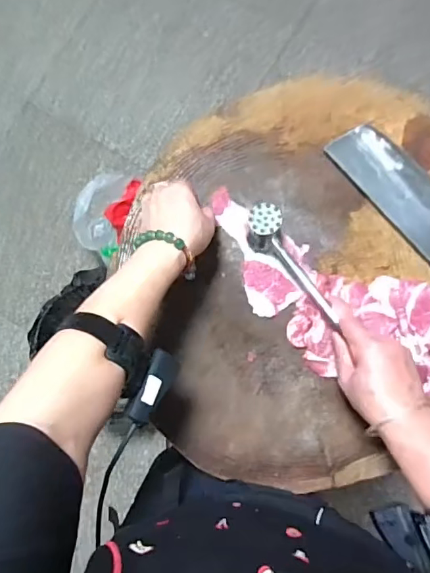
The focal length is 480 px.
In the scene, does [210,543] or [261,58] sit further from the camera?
[261,58]

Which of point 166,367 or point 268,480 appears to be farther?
point 268,480

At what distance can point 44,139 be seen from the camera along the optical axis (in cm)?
145.5

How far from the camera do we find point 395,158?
2.026 feet

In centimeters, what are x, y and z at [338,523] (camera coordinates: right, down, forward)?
(10.4, 20.2, 39.9)

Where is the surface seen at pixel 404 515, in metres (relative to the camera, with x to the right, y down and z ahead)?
(0.165, 0.204, 0.422)

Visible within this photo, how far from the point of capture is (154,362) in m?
0.42

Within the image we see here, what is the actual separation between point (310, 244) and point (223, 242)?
0.338ft

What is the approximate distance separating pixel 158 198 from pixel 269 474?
0.33 metres

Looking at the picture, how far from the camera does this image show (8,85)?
1478 mm

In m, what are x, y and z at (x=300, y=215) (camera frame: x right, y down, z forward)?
(0.099, -0.081, 0.603)

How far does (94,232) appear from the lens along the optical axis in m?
1.23

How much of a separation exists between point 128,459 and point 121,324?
3.303ft

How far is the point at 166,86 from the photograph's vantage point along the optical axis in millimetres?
1492

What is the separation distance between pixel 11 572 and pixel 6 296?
48.09 inches

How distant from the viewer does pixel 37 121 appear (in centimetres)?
146.2

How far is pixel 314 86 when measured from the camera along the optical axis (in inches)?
25.26

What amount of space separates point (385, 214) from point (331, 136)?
0.12 m

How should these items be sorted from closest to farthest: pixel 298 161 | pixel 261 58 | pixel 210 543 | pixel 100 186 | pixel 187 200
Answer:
1. pixel 210 543
2. pixel 187 200
3. pixel 298 161
4. pixel 100 186
5. pixel 261 58

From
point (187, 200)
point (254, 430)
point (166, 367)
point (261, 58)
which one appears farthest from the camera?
point (261, 58)

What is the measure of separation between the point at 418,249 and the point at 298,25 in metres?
1.23

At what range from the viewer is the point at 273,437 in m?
0.55
